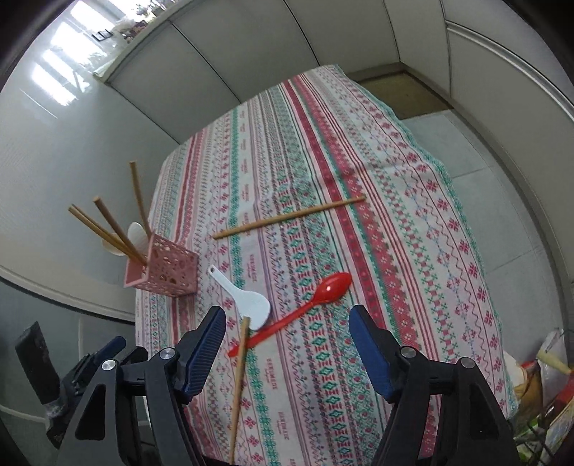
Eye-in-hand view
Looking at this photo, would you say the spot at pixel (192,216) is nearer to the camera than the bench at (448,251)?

No.

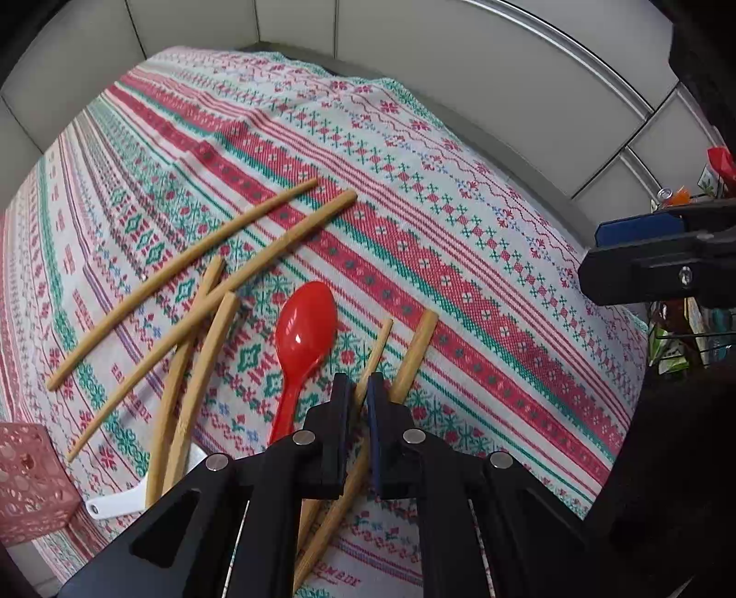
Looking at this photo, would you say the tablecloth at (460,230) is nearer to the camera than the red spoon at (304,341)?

No.

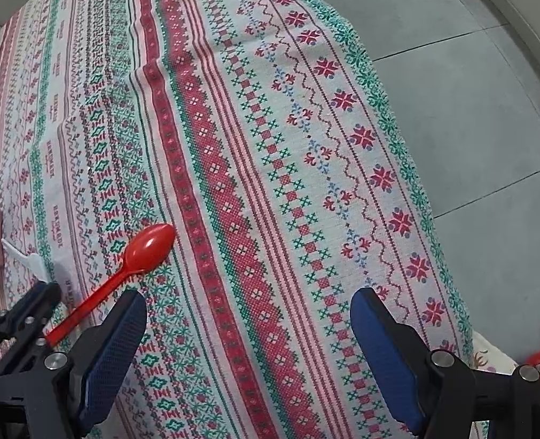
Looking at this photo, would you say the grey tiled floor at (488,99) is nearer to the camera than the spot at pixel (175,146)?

No.

